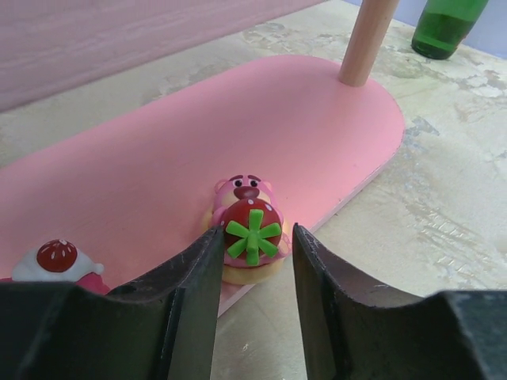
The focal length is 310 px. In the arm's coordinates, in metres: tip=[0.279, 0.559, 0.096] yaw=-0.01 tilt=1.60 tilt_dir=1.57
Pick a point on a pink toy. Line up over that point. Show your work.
Pink toy: at (247, 189)
Going straight down, the gripper lands at: (256, 232)
Error right in the image ≈ -0.005 m
Error up in the image ≈ 0.031 m
Image right, in the arm's axes = (cos(yaw), sin(yaw)) = (cos(-0.01), sin(-0.01)) = (1.000, -0.010)
Image up, in the arm's axes = (-sin(yaw), cos(yaw)) = (0.010, 1.000)
Move = error right * image right + error up * image up = -0.005 * (1.000, -0.010) + 0.031 * (0.010, 1.000) = (-0.005, 0.031) m
Goal = tip + move = (0.279, 0.559) + (-0.005, 0.031) = (0.274, 0.590) m
Length of the move = sqrt((-0.005)^2 + 0.031^2) = 0.031 m
Lined up before the move (within 0.02 m)? 0.031 >= 0.02, so no
